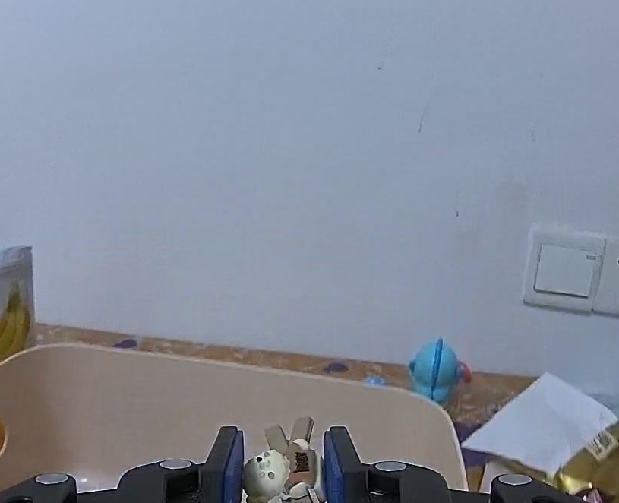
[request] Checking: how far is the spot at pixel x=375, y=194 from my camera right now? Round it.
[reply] 24 inches
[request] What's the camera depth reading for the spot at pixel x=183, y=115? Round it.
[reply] 24 inches
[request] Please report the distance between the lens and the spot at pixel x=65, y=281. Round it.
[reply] 26 inches
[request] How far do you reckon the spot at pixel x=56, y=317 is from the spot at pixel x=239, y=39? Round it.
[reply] 16 inches
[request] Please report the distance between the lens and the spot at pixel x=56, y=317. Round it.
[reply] 27 inches
